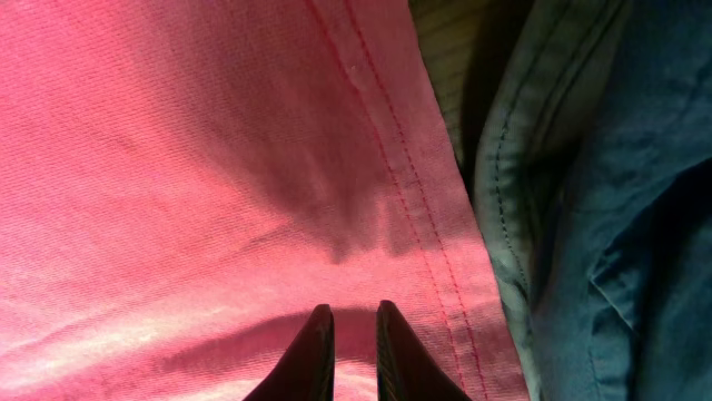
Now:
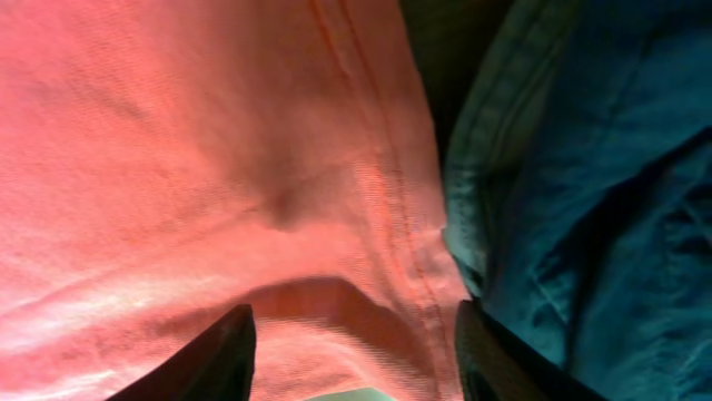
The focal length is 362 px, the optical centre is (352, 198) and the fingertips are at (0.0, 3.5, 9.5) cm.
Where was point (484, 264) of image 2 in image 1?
[527, 267]
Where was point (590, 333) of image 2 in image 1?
[663, 340]
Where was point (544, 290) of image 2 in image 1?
[604, 292]
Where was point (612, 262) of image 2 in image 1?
[691, 257]
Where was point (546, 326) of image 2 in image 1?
[608, 333]
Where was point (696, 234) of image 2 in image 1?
out of view
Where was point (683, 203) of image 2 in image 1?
out of view
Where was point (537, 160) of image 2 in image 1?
[602, 142]
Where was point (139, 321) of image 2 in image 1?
[146, 357]
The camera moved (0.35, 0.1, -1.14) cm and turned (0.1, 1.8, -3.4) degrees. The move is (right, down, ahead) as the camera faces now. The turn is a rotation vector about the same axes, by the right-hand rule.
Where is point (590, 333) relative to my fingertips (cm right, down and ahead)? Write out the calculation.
In image 1: (663, 340)
Lens distortion: small
Without the rotation = (663, 340) rotated by (-0.1, -1.8, 3.4) degrees = (635, 355)
Disparity in x = 635 - 590 = 45 px
Pixels from centre = 635 - 352 = 283 px
Depth = (focal length * move right - pixels from centre * move ahead) / disparity = (362 * 0.35 - 283 * (-1.14)) / 45 = (126.7 - (-322.62)) / 45 = 449.32 / 45 = 10.0 cm
Right of the camera = (x - centre x) * depth / focal length = (590 - 352) * 10.0 / 362 = 6.6 cm
Down from the camera = (y - centre y) * depth / focal length = (333 - 198) * 10.0 / 362 = 3.7 cm
Offset = (right, down, depth) - fingertips = (6.6, 3.7, 10.0) - (0.0, 3.5, 9.5) = (6.6, 0.2, 0.5) cm
Between the fingers? no
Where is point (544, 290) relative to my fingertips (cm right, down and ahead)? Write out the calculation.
In image 1: (604, 292)
Lens distortion: small
Without the rotation = (604, 292) rotated by (-0.1, -1.8, 3.4) degrees = (582, 305)
Disparity in x = 582 - 544 = 38 px
Pixels from centre = 582 - 352 = 230 px
Depth = (focal length * move right - pixels from centre * move ahead) / disparity = (362 * 0.35 - 230 * (-1.14)) / 38 = (126.7 - (-262.2)) / 38 = 388.9 / 38 = 10.2 cm
Right of the camera = (x - centre x) * depth / focal length = (544 - 352) * 10.2 / 362 = 5.4 cm
Down from the camera = (y - centre y) * depth / focal length = (290 - 198) * 10.2 / 362 = 2.6 cm
Offset = (right, down, depth) - fingertips = (5.4, 2.6, 10.2) - (0.0, 3.5, 9.5) = (5.4, -0.9, 0.7) cm
Between the fingers? no
